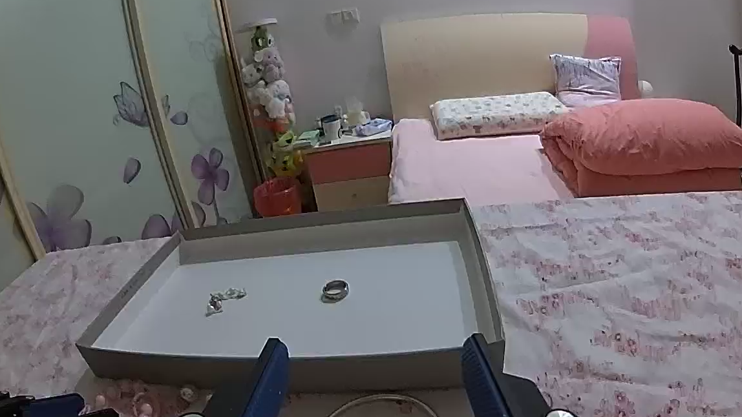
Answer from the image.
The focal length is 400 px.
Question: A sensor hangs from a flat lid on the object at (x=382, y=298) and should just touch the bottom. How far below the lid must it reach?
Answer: 0.031 metres.

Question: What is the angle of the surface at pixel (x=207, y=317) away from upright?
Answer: 88°.

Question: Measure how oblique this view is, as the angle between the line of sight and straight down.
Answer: 67°.

